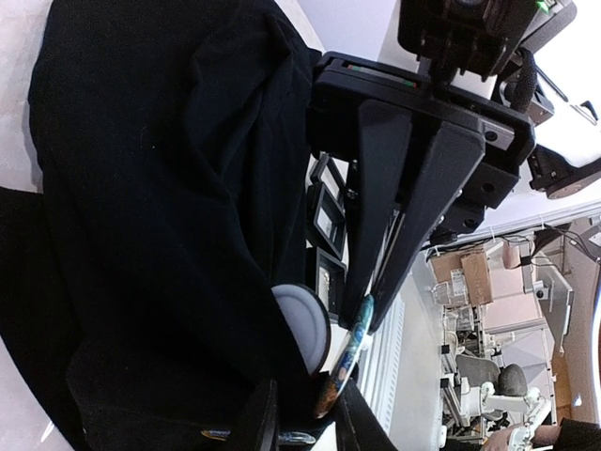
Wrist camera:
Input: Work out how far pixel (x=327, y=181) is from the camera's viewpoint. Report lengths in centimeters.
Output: around 43.5 centimeters
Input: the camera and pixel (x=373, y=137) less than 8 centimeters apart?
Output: no
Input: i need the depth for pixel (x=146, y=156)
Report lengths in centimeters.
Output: around 18.9 centimeters
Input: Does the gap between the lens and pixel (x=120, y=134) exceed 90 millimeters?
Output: yes
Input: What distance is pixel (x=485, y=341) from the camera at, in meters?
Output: around 2.956 meters
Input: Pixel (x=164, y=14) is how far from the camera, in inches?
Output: around 9.0 inches
